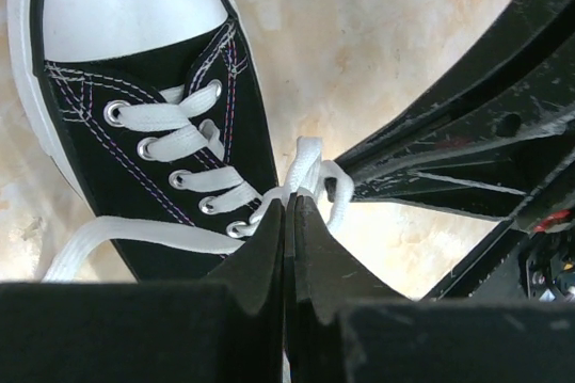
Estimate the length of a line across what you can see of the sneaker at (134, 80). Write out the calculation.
Physical span: about 8.7 cm
Edge pixels: (28, 116), (247, 43)
Apparent span = sqrt((247 - 28)^2 + (116 - 43)^2) = 231 px
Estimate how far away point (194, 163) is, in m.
0.169
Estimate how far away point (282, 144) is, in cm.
25.1
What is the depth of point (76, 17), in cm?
14.2
